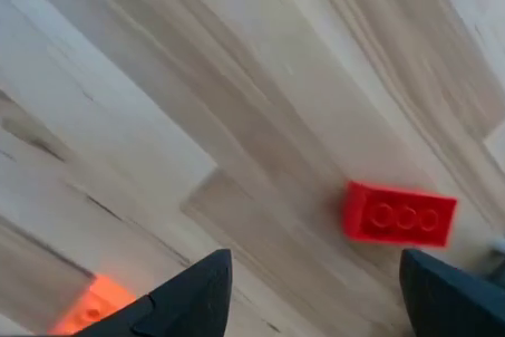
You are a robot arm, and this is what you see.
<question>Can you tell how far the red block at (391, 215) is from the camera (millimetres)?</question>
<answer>210 millimetres</answer>
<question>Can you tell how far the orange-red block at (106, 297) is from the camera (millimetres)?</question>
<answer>196 millimetres</answer>
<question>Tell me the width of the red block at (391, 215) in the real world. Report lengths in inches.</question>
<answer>1.3 inches</answer>
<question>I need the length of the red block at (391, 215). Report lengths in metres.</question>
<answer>0.067 metres</answer>
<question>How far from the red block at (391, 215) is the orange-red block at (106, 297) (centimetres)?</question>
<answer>16.6 centimetres</answer>
